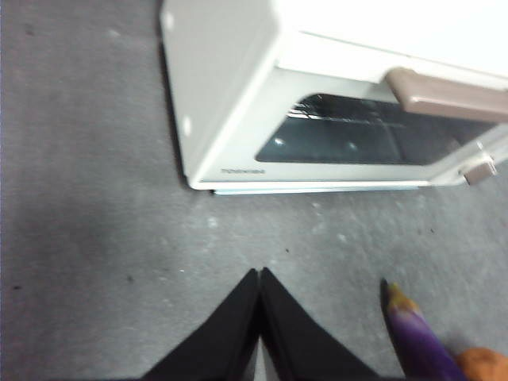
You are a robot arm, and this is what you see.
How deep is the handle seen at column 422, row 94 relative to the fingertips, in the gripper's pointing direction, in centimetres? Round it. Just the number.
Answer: 11
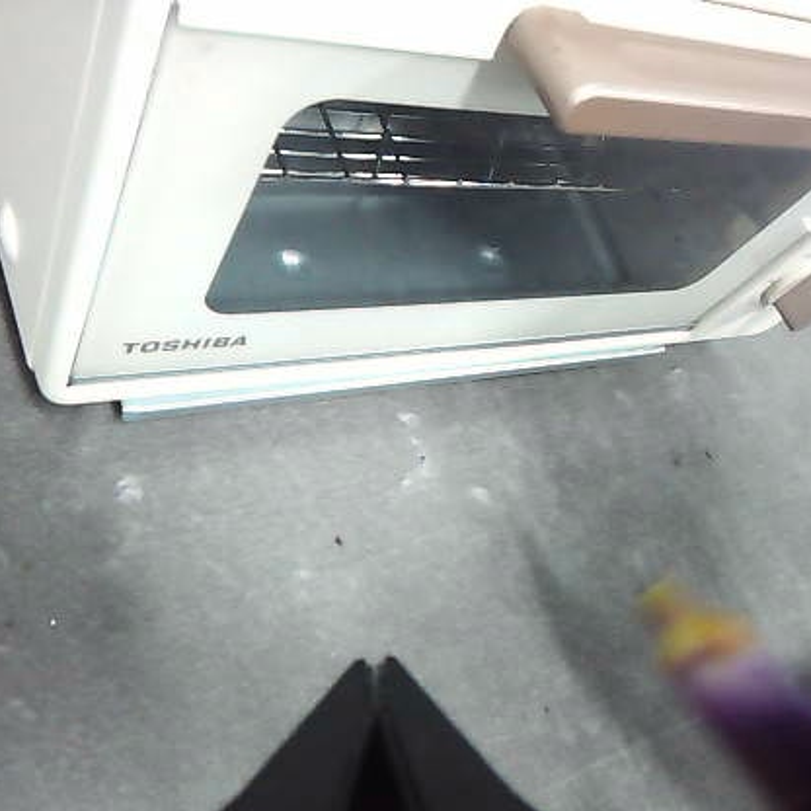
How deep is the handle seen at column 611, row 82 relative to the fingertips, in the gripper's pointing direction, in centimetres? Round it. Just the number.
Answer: 10
